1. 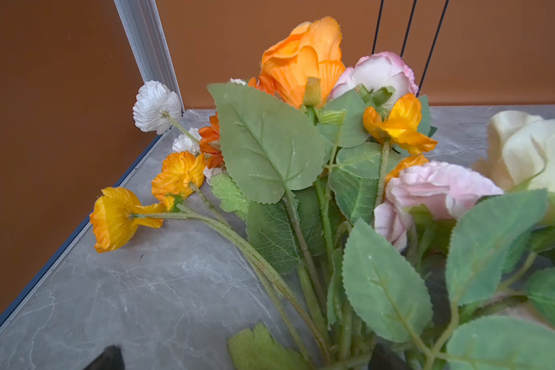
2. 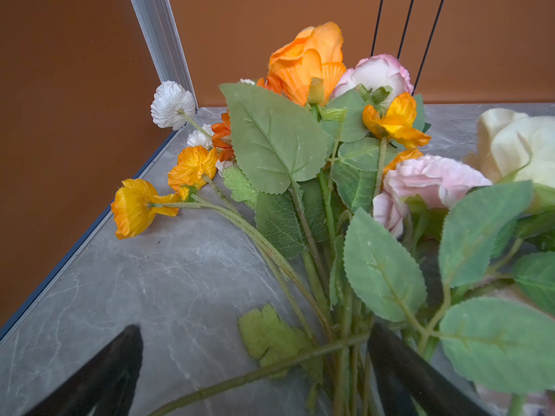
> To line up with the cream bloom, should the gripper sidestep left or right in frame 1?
Left.
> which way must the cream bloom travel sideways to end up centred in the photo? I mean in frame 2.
Right.
